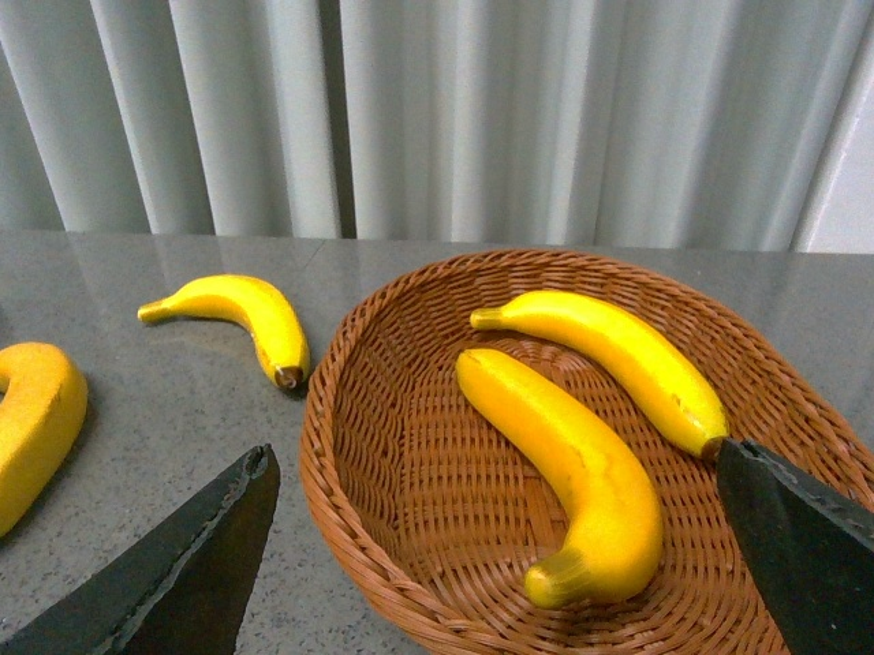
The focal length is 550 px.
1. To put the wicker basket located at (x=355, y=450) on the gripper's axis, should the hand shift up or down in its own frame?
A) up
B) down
B
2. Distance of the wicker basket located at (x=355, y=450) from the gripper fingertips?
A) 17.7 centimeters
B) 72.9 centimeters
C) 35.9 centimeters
A
